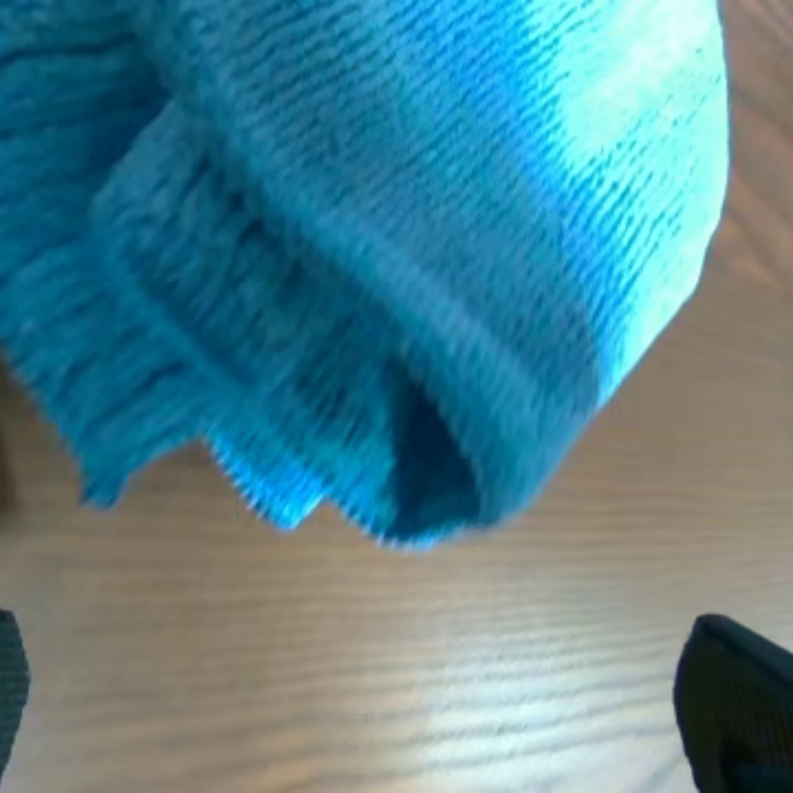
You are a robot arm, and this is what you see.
If the end effector should aim straight at the blue cloth at pixel (311, 223), what in-plane move is needed?

0.3cm left, 5.2cm up

